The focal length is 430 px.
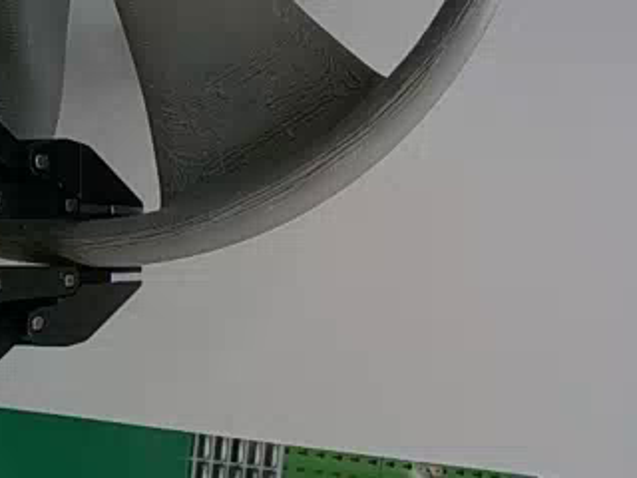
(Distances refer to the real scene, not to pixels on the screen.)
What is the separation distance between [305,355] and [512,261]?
16.8 centimetres

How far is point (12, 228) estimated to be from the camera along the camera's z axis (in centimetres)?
11.1

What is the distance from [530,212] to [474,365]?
12.0 centimetres

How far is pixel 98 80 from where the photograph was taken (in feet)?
1.046

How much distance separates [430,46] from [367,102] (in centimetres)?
2.2

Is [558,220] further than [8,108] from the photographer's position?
Yes

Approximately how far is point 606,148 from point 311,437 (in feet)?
1.000

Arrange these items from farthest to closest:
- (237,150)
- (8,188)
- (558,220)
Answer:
(558,220) > (237,150) > (8,188)

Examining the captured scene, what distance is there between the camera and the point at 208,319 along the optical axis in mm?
321

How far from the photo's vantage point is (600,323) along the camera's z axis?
315mm

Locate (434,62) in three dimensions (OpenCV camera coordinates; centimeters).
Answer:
(3.1, -4.7, 11.4)

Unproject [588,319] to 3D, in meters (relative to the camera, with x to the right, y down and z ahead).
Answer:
(0.199, 0.060, 0.315)

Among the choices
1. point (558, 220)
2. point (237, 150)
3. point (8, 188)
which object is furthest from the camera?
point (558, 220)

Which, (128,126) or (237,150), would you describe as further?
(128,126)

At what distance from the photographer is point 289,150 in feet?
0.443

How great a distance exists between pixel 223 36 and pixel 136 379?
0.895 feet

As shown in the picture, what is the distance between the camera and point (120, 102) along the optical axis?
1.046ft

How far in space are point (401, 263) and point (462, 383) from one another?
0.100 meters

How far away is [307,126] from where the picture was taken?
13.6cm

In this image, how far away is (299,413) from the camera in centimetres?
32.1

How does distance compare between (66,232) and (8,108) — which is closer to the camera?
(66,232)

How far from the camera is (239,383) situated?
32.2cm

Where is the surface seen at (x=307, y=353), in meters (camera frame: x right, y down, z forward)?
(-0.008, 0.086, 0.320)
